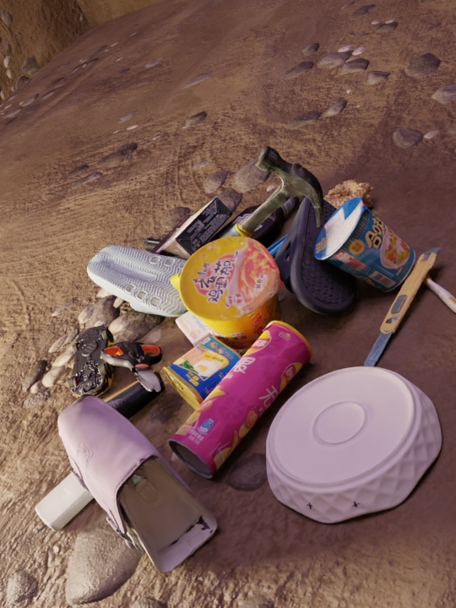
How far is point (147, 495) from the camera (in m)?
0.847
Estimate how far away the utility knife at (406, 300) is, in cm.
100.2
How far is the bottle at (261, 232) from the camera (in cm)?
132.6
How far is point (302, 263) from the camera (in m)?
1.084
